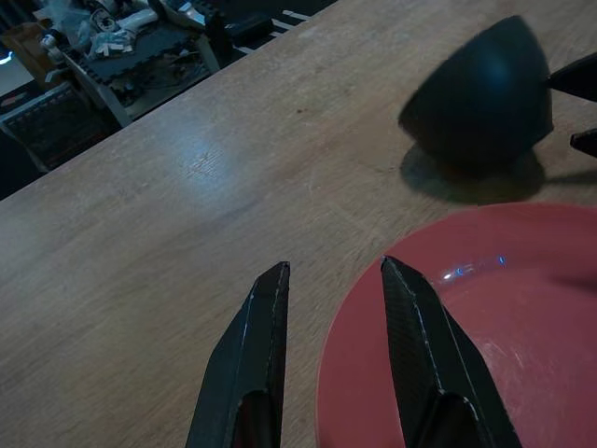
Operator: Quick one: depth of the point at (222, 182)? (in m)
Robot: It's about 0.322 m away.
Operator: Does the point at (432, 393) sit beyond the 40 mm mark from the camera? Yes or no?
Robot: Yes.
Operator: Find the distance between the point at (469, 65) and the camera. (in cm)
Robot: Its depth is about 21.4 cm.
